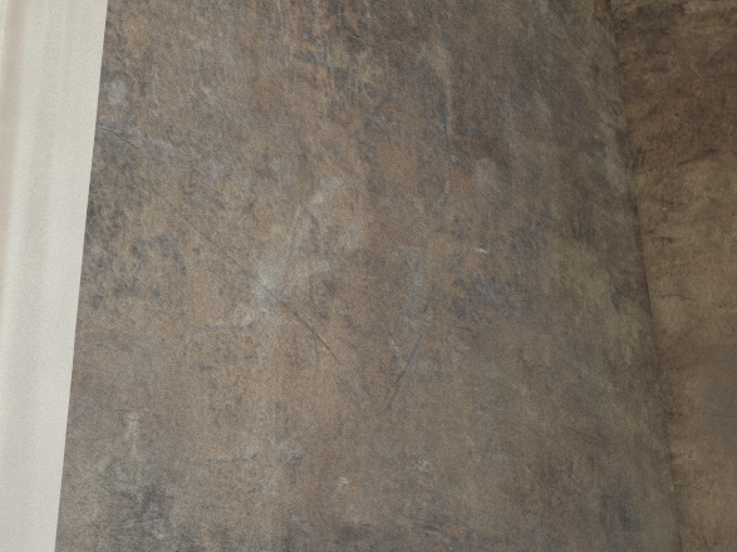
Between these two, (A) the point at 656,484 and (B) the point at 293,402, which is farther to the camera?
(A) the point at 656,484

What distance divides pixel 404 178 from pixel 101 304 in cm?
212

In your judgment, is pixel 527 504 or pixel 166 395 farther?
pixel 527 504

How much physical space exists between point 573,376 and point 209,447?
258cm

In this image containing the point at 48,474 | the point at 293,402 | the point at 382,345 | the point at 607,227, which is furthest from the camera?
the point at 607,227

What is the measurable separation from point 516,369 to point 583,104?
2272 millimetres

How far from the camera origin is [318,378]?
197 inches

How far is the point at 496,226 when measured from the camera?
20.8ft

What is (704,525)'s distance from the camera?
641 centimetres

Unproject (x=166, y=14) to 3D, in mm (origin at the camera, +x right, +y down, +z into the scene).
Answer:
(-955, -1229, 5235)

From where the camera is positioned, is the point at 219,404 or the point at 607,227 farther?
the point at 607,227

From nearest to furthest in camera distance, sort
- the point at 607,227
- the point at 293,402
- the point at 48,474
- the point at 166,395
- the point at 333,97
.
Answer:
1. the point at 48,474
2. the point at 166,395
3. the point at 293,402
4. the point at 333,97
5. the point at 607,227

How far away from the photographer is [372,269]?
5.53m

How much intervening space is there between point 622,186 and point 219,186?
3.33m

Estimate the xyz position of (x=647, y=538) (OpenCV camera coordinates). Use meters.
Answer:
(1.55, 1.47, 6.21)

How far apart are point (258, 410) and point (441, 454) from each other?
1.09 meters

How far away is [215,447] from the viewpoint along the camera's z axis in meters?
4.49

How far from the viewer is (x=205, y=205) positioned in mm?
4952

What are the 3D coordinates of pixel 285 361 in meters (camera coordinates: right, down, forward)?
(-0.37, 0.39, 4.92)

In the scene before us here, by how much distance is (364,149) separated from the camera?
583 centimetres

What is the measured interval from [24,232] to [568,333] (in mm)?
3426

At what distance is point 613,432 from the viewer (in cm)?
637

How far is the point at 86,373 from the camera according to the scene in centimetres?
421
